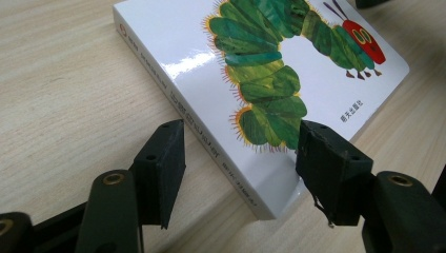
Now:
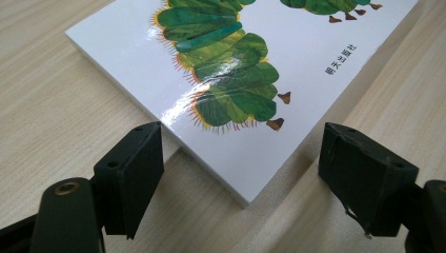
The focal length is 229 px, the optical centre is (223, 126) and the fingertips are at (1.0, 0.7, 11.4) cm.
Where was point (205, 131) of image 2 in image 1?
[246, 146]
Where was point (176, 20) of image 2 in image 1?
[226, 31]
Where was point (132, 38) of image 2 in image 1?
[183, 35]
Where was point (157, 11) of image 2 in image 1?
[209, 15]
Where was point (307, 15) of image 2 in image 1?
[331, 64]
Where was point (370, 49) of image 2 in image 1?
[372, 108]
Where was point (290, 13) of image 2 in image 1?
[319, 57]
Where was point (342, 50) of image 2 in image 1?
[353, 103]
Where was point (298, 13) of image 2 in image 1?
[324, 59]
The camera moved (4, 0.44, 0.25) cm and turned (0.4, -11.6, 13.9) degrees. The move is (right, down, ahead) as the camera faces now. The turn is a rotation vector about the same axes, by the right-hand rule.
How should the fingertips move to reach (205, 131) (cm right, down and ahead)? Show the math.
In image 1: (246, 146)
Lens distortion: small
Without the rotation = (246, 146) rotated by (-0.4, 11.6, -13.9) degrees = (299, 136)
Shift in x = 299 - 205 = 94 px
Pixels from centre = 299 - 223 = 76 px
Depth = (focal length · move right - pixels from centre · move ahead) / shift = (229 · 4 - 76 · 0.25) / 94 = (916 - 19) / 94 = 897 / 94 = 9.5 cm
Right of the camera = (x - centre x) · depth / focal length = (205 - 223) · 9.5 / 229 = -0.7 cm
Down from the camera = (y - centre y) · depth / focal length = (131 - 126) · 9.5 / 229 = 0.2 cm
From the fingertips = (right, down, depth) - fingertips = (-0.7, 0.2, 9.5) - (1.0, 0.7, 11.4) = (-1.7, -0.5, -1.9) cm
Would the fingertips close on that exact spot? maybe
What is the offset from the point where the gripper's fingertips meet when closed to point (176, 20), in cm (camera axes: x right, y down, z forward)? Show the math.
In image 1: (226, 31)
Lens distortion: small
Without the rotation = (226, 31) rotated by (-0.4, 11.6, -13.9) degrees = (249, 28)
Shift in x = 249 - 176 = 73 px
Pixels from centre = 249 - 223 = 26 px
Depth = (focal length · move right - pixels from centre · move ahead) / shift = (229 · 4 - 26 · 0.25) / 73 = (916 - 6.5) / 73 = 909.5 / 73 = 12.5 cm
Right of the camera = (x - centre x) · depth / focal length = (176 - 223) · 12.5 / 229 = -2.6 cm
Down from the camera = (y - centre y) · depth / focal length = (20 - 126) · 12.5 / 229 = -5.8 cm
From the fingertips = (right, down, depth) - fingertips = (-2.6, -5.8, 12.5) - (1.0, 0.7, 11.4) = (-3.6, -6.5, 1.1) cm
Would the fingertips close on that exact spot? no
